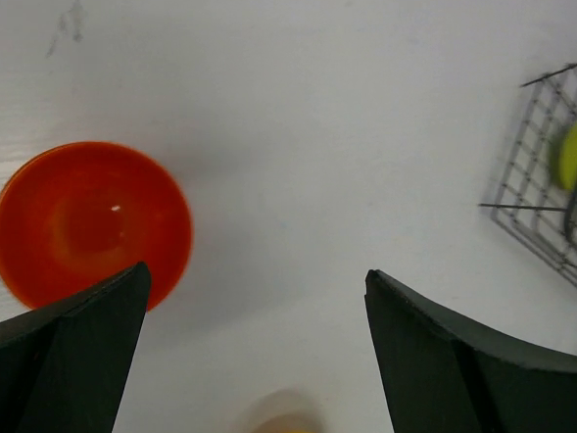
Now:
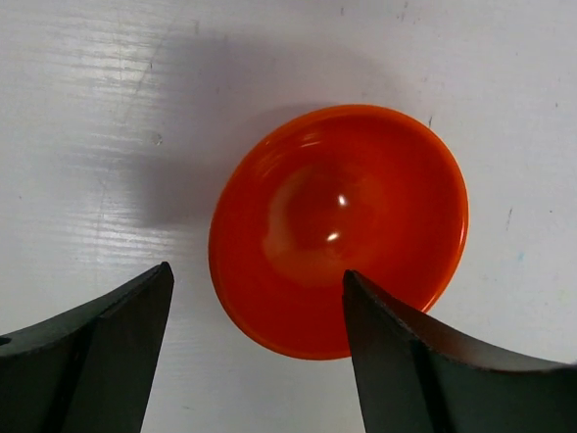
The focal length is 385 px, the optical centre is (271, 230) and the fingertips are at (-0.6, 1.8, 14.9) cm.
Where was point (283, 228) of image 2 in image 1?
[66, 238]
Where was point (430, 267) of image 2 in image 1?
[176, 245]
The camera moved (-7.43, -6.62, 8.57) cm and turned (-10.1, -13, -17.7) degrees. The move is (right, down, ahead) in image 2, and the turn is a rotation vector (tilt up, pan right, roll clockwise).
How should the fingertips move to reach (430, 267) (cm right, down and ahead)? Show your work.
In image 1: (176, 245)
Lens distortion: small
Without the rotation = (176, 245) rotated by (10.1, 13, 17.7) degrees = (274, 162)
Shift in x = 274 - 430 = -156 px
Pixels from centre = 274 - 271 = 3 px
Depth = (focal length * move right - pixels from centre * move ahead) / shift = (385 * (-7.43) - 3 * 8.57) / (-156) = (-2860.55 - 25.71) / (-156) = -2886.26 / (-156) = 18.5 cm
Right of the camera = (x - centre x) * depth / focal length = (430 - 271) * 18.5 / 385 = 7.6 cm
Down from the camera = (y - centre y) * depth / focal length = (267 - 230) * 18.5 / 385 = 1.8 cm
Offset = (right, down, depth) - fingertips = (7.6, 1.8, 18.5) - (-0.6, 1.8, 14.9) = (8.2, 0.0, 3.6) cm
Between the fingers? no
